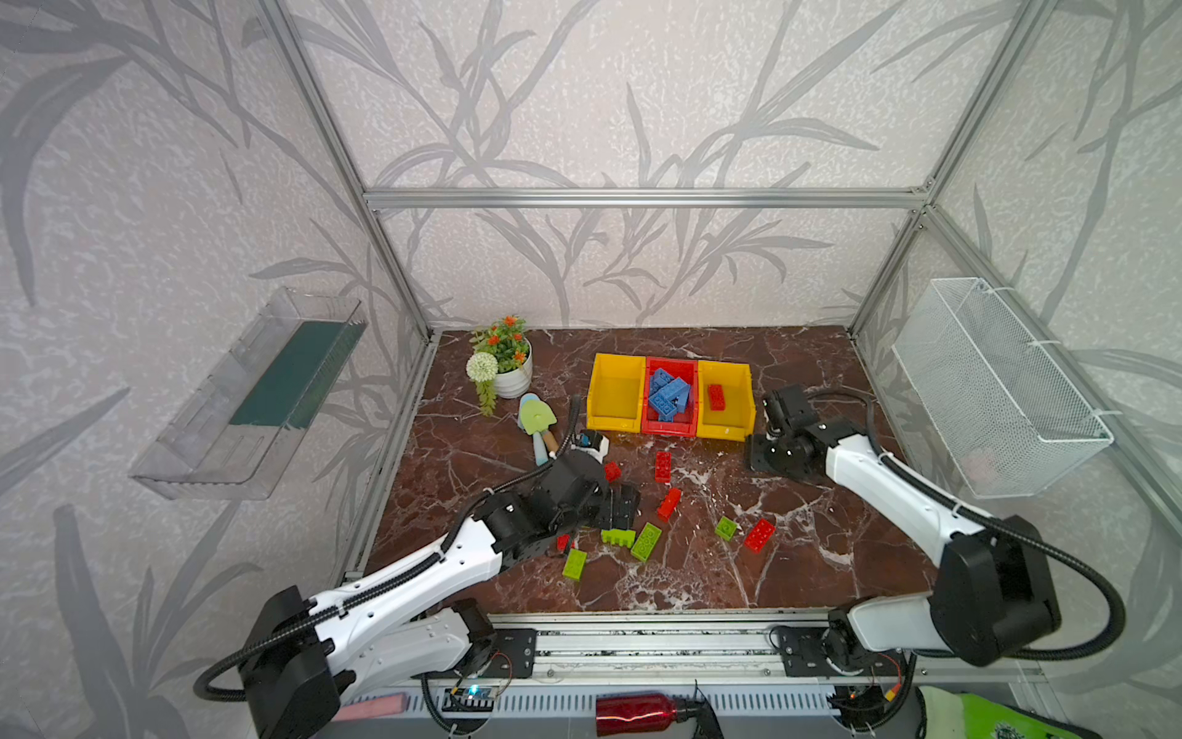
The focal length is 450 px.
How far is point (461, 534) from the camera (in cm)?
51.8
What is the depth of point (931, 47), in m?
0.775
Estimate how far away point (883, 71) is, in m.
0.805
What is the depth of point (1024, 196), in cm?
76.5
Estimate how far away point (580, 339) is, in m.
1.219
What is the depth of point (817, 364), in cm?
116.4
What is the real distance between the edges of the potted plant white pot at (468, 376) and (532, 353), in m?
0.148
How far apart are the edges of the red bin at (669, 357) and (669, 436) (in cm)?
18.8
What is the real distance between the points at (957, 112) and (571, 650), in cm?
119.7
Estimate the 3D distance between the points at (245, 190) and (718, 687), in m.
1.066
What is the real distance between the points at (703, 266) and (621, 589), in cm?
75.0
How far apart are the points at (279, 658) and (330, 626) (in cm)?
7.7
